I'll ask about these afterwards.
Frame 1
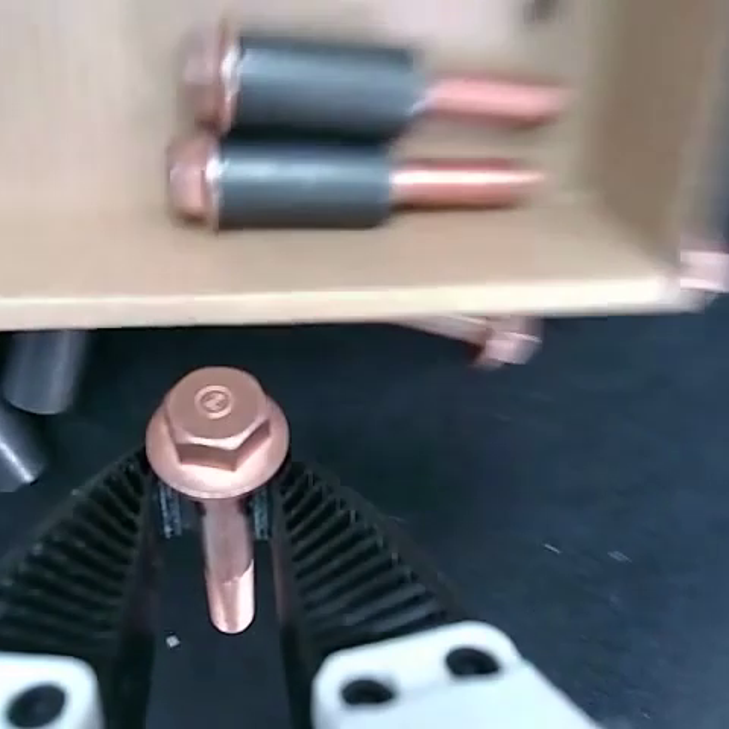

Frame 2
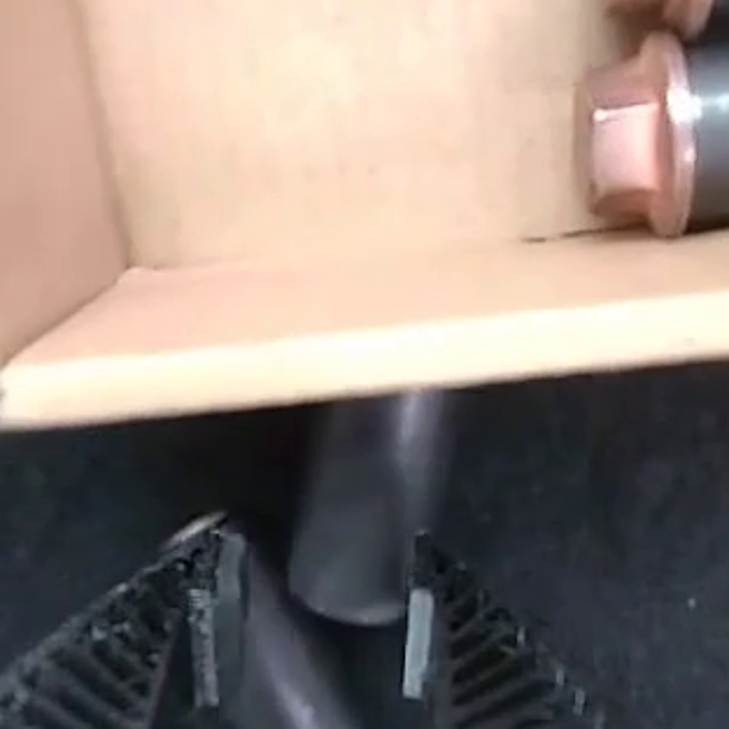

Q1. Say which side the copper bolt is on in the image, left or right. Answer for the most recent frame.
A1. right

